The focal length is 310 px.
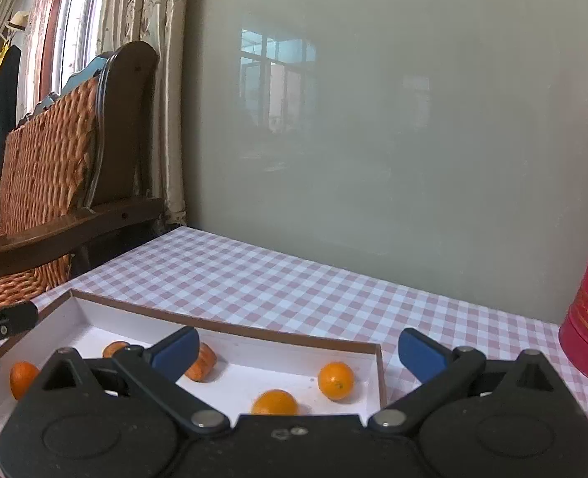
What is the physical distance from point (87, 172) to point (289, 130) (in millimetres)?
394

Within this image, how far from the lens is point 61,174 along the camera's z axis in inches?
20.89

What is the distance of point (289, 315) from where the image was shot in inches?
13.68

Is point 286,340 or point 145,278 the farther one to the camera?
point 145,278

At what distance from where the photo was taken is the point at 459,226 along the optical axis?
15.26 inches

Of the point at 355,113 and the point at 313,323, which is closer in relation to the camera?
the point at 313,323

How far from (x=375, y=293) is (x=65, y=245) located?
486mm

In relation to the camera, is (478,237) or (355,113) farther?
(355,113)

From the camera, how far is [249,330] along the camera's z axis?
0.818 feet

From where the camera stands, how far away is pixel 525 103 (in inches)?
11.39

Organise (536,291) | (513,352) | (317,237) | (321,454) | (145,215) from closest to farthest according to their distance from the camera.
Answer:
(321,454)
(513,352)
(536,291)
(317,237)
(145,215)

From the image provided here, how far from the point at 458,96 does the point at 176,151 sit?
51.7 cm

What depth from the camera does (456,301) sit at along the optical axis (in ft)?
1.227

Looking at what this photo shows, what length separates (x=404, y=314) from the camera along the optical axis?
349mm

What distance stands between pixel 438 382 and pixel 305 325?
0.269m

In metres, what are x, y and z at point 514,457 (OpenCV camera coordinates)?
(0.040, 0.039, 0.034)

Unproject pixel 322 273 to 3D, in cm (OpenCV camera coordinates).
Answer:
(4.2, 5.0, 44.5)

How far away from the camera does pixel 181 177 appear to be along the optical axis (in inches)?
24.01

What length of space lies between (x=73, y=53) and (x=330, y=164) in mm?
1944

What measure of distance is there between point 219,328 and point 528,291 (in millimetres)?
414

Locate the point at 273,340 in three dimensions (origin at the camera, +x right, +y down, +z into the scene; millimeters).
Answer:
(-18, 84, 247)

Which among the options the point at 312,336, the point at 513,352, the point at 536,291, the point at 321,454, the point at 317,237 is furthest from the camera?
the point at 317,237

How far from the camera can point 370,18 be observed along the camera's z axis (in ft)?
1.182
